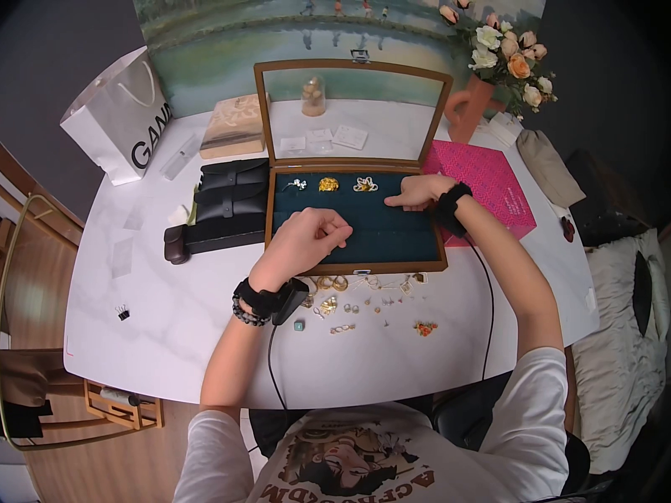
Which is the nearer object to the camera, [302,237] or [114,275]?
[302,237]

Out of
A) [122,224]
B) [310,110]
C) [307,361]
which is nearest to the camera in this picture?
[307,361]

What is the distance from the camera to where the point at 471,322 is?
0.461 meters

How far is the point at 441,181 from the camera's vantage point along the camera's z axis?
1.243ft

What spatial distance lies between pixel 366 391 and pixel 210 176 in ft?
1.841

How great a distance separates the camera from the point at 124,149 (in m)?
0.485

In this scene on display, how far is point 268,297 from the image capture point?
30.2 cm

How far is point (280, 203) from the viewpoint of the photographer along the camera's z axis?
0.519 m

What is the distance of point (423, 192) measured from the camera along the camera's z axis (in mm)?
409

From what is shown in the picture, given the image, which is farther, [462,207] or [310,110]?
[310,110]

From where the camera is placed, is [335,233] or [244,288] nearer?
[244,288]

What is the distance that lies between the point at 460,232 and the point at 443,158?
187 millimetres

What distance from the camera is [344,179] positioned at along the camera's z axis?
0.556m

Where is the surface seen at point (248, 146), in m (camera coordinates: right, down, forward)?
(-0.211, -0.263, 0.576)

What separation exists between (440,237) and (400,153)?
0.249 m

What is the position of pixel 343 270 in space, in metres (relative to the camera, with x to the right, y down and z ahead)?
(0.014, 0.034, 0.466)

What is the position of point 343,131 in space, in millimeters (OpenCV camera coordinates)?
(26, -325, 643)

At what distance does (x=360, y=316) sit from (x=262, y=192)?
0.325 m

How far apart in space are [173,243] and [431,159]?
57.9 cm

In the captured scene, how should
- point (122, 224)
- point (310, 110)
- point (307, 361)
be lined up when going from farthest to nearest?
point (310, 110), point (122, 224), point (307, 361)

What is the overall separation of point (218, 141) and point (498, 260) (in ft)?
2.192

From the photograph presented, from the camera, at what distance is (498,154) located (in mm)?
521

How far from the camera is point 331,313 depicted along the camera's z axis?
45.6cm
